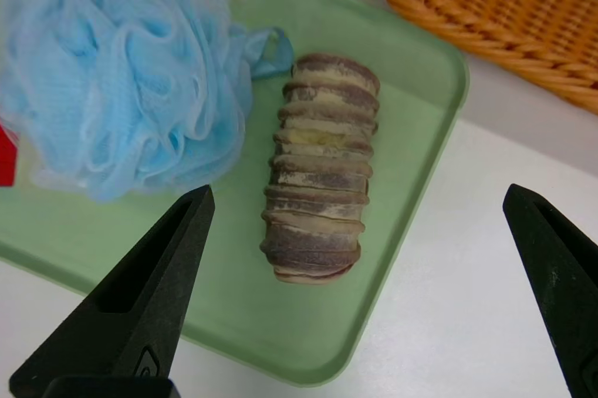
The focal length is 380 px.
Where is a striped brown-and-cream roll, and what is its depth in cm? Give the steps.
Location: (317, 189)
Opposite edges: (303, 283), (337, 56)
Size in pixels = √((337 - 303)² + (283 - 56)²) = 230 px
True size ≈ 14.7 cm
Distance = focal length × true size / size in pixels = 380 × 14.7 / 230 = 24.3 cm
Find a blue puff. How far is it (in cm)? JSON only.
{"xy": [122, 74], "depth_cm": 16.8}
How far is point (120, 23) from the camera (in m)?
0.169
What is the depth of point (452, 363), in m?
0.284
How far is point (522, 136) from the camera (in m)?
0.282
